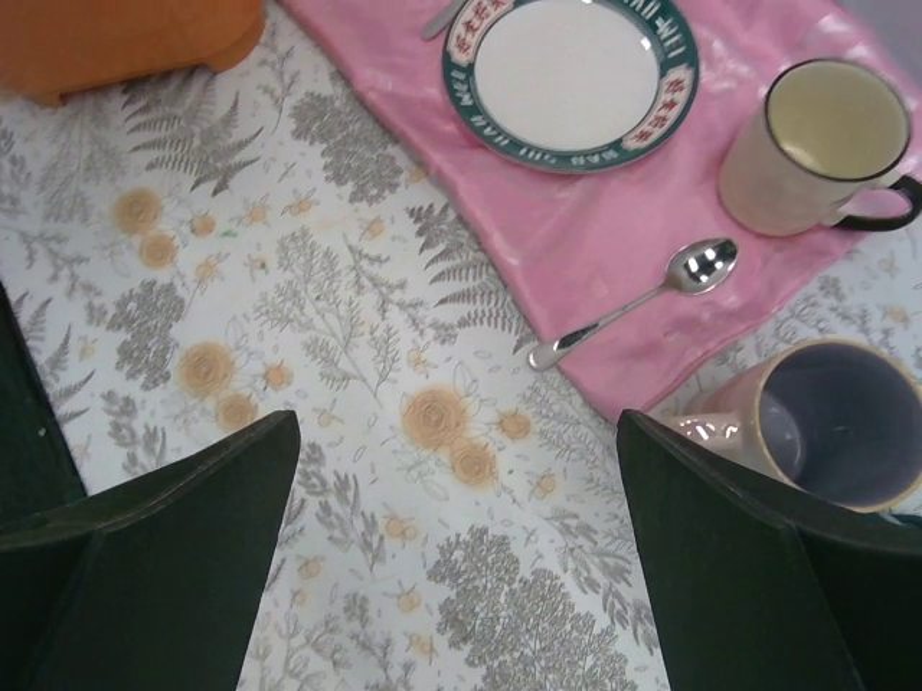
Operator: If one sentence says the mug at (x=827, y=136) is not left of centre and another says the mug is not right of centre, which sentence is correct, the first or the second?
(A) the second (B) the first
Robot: B
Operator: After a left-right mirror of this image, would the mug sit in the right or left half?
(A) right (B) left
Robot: B
